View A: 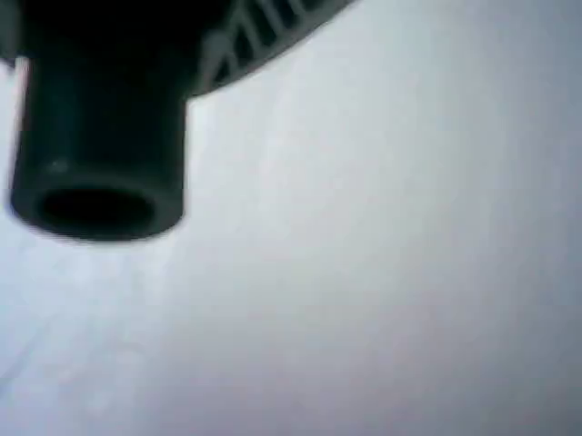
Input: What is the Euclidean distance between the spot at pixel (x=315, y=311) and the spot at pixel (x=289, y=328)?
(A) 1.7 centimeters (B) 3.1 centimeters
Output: A
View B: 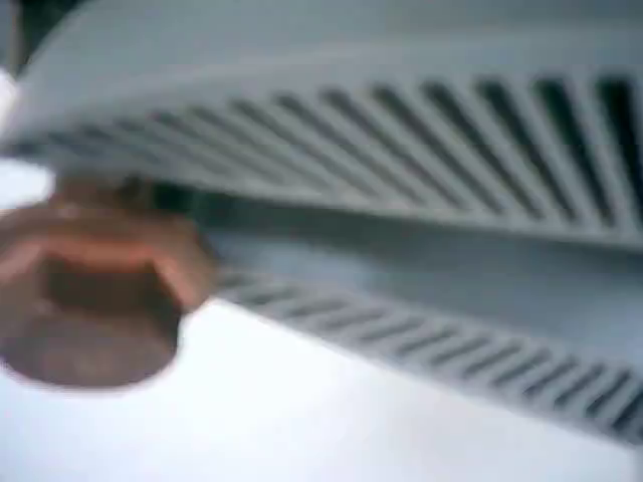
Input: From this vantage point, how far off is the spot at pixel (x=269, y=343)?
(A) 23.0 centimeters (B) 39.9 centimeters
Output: A
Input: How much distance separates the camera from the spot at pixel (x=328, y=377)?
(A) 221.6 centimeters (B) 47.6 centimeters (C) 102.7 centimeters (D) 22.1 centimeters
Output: D
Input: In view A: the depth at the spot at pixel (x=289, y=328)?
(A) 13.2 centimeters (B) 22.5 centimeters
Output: B
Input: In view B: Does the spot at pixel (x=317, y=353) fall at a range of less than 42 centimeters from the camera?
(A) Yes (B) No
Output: A
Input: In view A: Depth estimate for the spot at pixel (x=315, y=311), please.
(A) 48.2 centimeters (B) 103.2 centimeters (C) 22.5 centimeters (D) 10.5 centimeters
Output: C
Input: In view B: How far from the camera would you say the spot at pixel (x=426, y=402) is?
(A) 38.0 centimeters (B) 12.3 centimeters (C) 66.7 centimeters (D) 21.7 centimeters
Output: D
